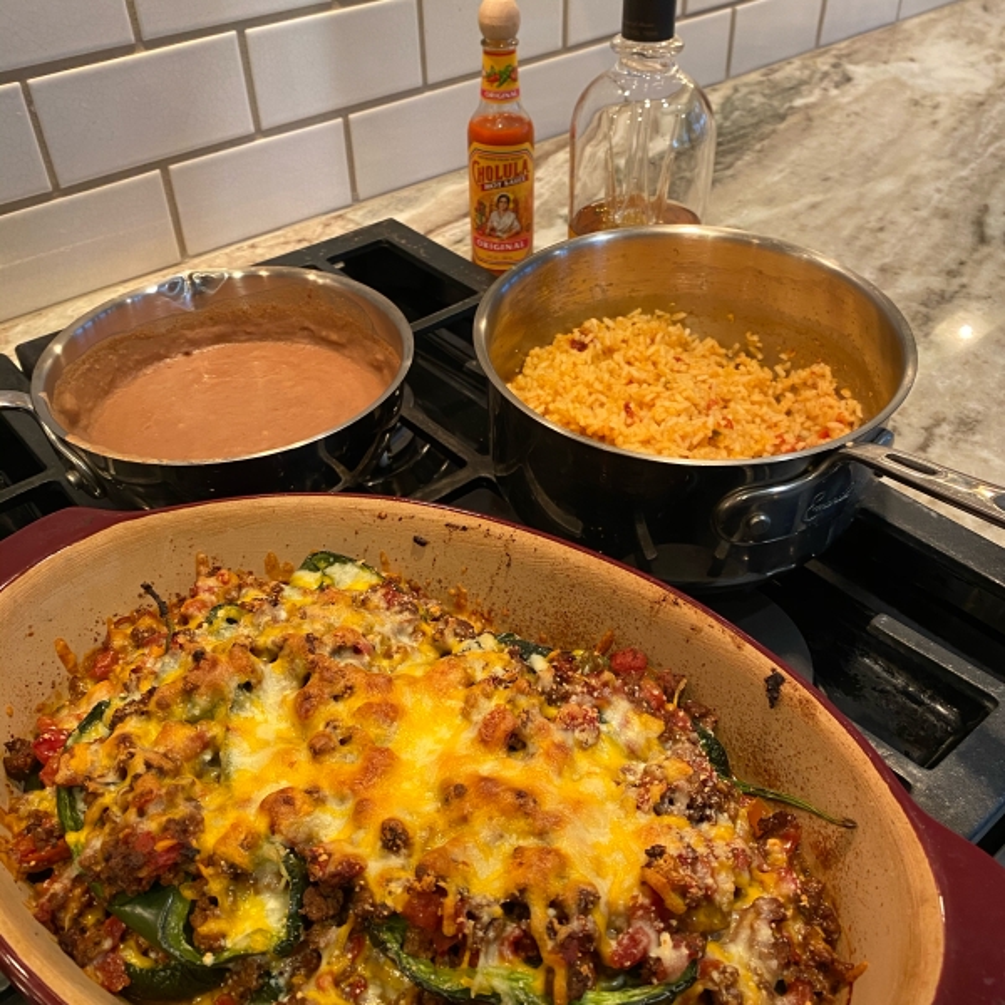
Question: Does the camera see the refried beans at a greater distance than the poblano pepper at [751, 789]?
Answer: yes

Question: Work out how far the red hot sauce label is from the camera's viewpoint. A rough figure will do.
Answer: about 0.90 m

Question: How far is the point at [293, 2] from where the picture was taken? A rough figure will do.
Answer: about 0.91 m

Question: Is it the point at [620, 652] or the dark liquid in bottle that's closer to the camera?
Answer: the point at [620, 652]

